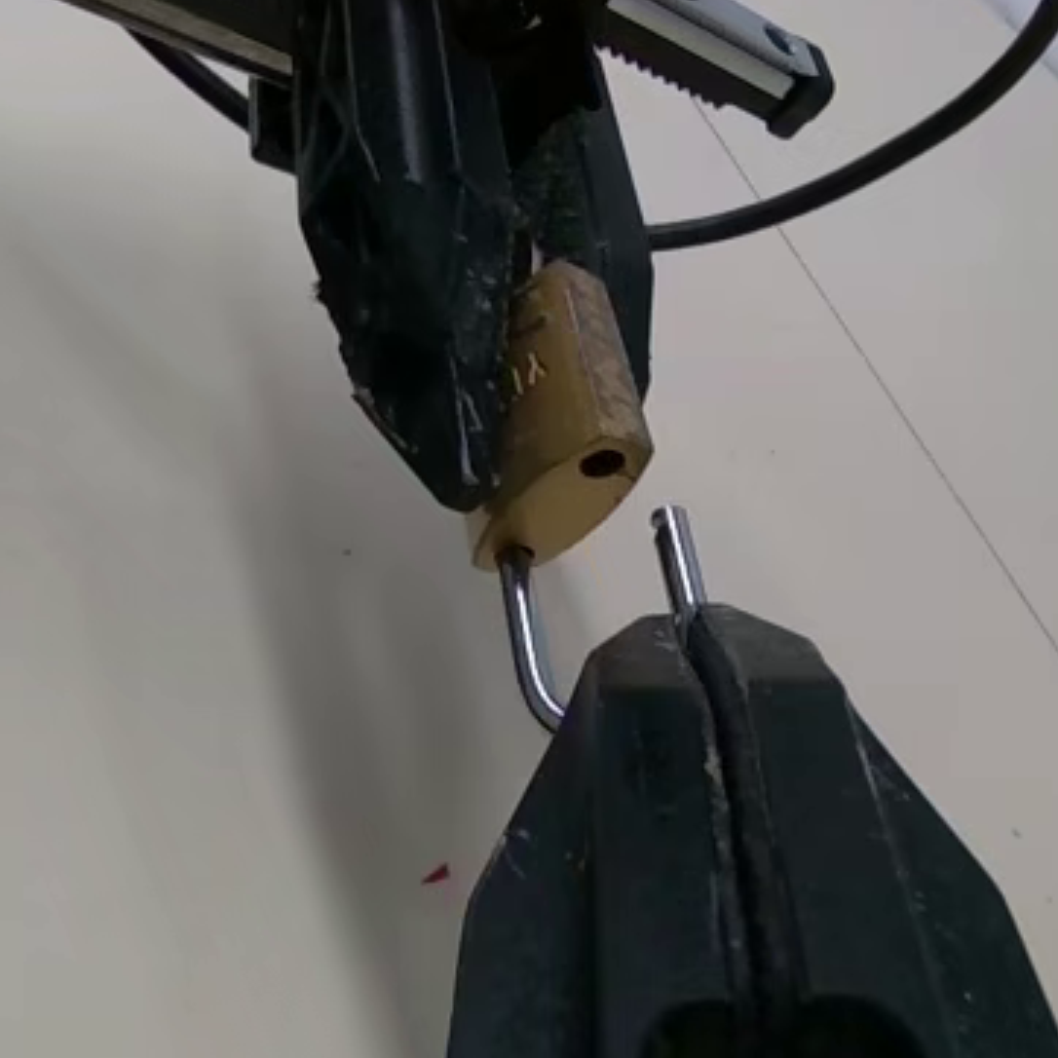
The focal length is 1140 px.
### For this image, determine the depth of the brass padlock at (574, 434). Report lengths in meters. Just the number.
0.113

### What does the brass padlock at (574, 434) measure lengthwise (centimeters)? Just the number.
3.2

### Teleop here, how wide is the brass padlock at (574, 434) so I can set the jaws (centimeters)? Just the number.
1.5

